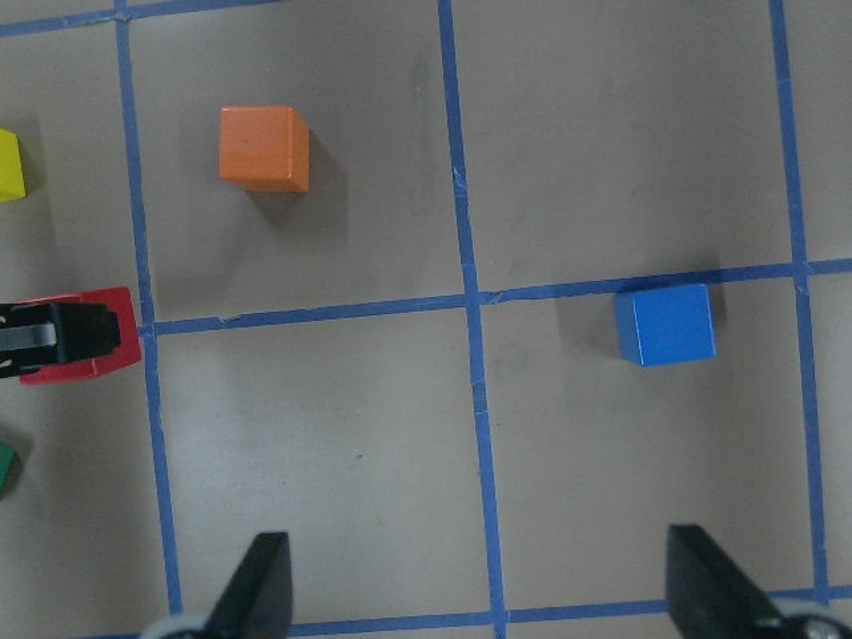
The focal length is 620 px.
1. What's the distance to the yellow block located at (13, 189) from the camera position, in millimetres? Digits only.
456
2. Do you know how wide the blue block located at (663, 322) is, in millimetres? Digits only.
62
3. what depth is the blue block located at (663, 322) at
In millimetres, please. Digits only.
403
